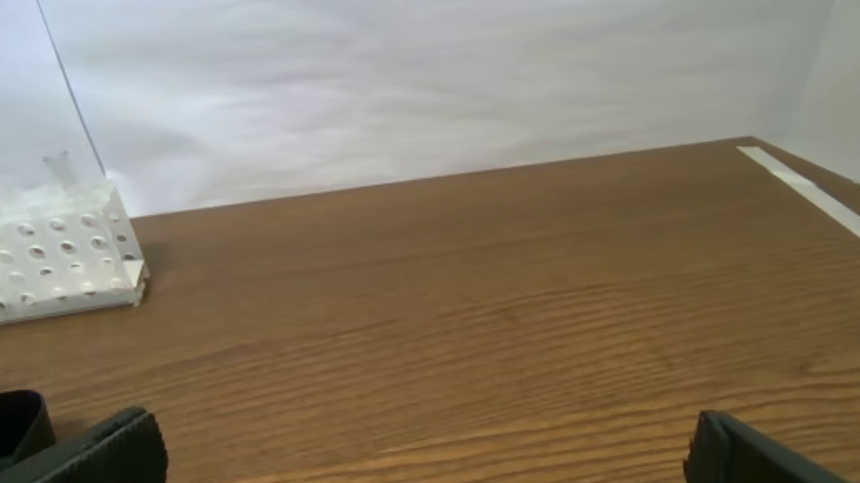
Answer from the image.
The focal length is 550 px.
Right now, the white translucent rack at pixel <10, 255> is 0.446 metres from the gripper tips.
